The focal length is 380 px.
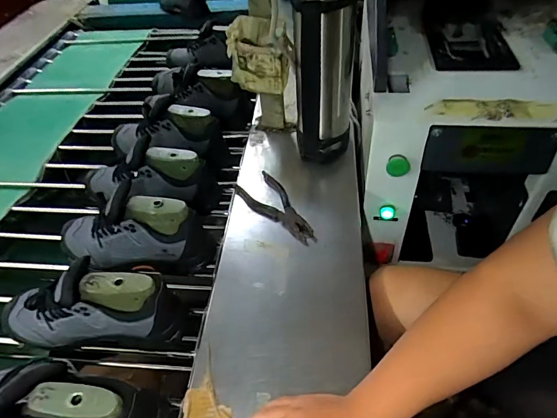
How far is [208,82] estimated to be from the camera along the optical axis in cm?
93.5

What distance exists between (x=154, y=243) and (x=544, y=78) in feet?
2.463

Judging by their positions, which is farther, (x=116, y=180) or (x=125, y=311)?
(x=116, y=180)

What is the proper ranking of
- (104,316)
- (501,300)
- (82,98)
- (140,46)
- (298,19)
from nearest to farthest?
(501,300) < (104,316) < (298,19) < (82,98) < (140,46)

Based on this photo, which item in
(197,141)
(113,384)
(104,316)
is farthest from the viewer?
(197,141)

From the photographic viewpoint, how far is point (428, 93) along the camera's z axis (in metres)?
0.712

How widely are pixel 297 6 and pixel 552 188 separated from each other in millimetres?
553

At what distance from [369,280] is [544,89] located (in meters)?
0.458

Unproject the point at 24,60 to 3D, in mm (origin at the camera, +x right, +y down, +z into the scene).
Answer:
(-916, -538, 1389)

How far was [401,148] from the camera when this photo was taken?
676 millimetres

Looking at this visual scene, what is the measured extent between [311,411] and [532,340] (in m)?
0.247

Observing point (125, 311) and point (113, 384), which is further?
point (125, 311)

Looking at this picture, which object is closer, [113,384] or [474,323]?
[474,323]

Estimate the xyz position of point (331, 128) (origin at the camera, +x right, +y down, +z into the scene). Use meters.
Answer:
(0.108, -0.164, 0.783)

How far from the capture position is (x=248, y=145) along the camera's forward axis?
0.890m

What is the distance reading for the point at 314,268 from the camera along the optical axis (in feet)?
2.057

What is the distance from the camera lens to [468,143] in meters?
0.649

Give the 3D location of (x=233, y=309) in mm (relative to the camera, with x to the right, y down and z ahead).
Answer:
(-68, 152, 583)

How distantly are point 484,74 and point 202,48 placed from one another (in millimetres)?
769

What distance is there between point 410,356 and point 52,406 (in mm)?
392

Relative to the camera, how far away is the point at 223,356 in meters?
0.535

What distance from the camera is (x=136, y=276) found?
0.532 metres

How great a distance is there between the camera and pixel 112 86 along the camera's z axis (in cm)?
122.4
